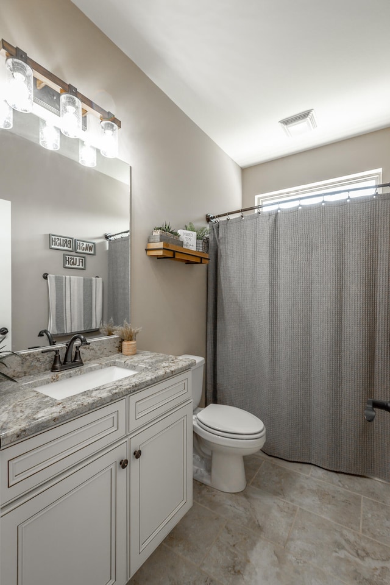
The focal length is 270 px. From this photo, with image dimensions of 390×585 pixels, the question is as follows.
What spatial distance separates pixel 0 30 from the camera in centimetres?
113

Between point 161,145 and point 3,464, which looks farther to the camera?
point 161,145

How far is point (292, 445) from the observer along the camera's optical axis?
204 cm

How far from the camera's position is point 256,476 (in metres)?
1.89

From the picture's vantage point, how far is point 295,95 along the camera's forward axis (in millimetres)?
2037

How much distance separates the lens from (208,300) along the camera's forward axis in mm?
2506

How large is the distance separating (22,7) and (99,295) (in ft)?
4.39

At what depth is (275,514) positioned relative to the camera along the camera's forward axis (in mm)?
1563

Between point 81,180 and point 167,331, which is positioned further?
point 167,331

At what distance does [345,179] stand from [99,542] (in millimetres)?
3042

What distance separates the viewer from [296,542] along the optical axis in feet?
4.53

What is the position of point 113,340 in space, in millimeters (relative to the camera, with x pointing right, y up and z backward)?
(-476, -280, -1586)

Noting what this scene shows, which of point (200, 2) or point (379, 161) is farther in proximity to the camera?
point (379, 161)

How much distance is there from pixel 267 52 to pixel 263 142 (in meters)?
0.95

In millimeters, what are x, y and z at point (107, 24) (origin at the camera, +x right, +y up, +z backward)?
(-484, 1487, -1502)

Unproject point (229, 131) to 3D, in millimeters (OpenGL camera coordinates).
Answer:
(311, 1450, -2449)

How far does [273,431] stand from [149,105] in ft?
8.38

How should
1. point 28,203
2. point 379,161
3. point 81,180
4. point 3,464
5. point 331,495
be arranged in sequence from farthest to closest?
point 379,161 → point 331,495 → point 81,180 → point 28,203 → point 3,464

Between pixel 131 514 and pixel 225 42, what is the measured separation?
2469 millimetres

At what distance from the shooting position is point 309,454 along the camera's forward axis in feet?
6.63

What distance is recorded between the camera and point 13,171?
3.82 feet

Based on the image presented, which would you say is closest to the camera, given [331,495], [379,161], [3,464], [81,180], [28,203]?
[3,464]

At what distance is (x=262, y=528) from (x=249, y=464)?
56 centimetres
